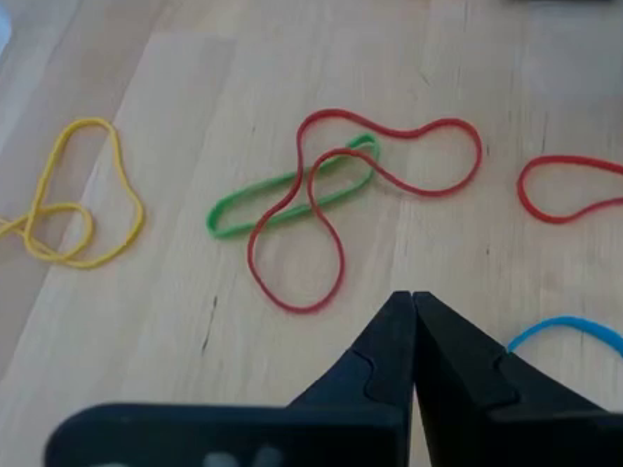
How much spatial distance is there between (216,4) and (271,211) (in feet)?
0.414

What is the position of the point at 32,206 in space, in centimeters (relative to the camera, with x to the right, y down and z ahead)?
(-11.9, -1.1, 20.7)

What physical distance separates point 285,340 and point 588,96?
17.3 centimetres

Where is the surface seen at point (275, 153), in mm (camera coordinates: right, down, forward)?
(-15, -35, 204)

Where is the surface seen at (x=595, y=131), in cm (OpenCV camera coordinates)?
(12.6, -4.5, 18.9)

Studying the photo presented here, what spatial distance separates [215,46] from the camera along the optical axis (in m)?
0.232

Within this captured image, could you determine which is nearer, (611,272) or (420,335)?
(420,335)

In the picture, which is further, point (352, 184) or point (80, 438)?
point (352, 184)

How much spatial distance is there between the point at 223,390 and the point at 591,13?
0.244 m

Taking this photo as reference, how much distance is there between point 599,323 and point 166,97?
21.2 cm

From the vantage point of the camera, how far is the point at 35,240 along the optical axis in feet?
0.661

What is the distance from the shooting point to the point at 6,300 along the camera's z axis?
0.193m

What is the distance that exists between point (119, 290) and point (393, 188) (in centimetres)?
11.8

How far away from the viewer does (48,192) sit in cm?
21.0

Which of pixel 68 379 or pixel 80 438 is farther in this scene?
pixel 68 379

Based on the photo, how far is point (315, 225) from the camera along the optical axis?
189 millimetres

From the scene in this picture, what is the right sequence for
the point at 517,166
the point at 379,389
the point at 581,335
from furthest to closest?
the point at 517,166, the point at 581,335, the point at 379,389

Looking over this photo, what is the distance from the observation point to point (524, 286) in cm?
16.8

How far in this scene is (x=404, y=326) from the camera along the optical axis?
0.273 feet

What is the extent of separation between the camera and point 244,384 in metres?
0.168

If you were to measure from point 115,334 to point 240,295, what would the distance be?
5.0cm

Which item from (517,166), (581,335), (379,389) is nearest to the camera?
(379,389)

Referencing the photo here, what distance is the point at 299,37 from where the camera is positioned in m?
0.229
